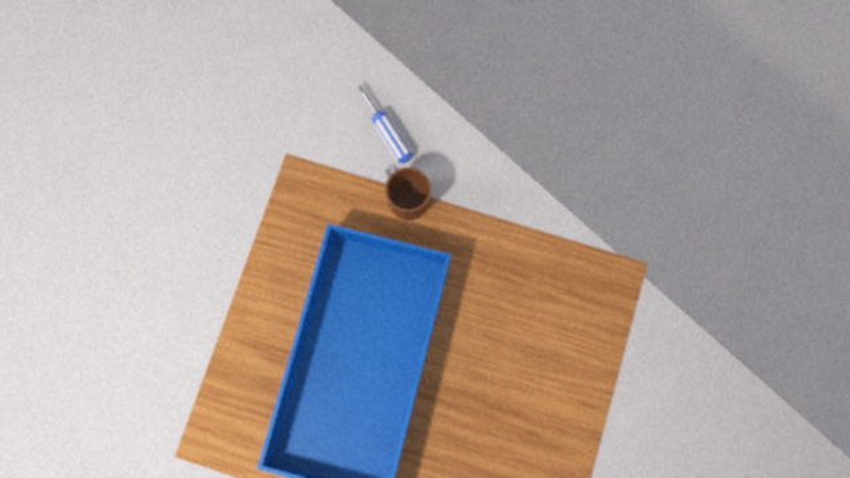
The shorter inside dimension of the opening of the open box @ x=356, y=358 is 5.2 in.
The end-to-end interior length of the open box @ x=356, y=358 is 10.3 in.
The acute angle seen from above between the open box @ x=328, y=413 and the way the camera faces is 17 deg.
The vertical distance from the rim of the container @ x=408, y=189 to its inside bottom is 1.7 in.
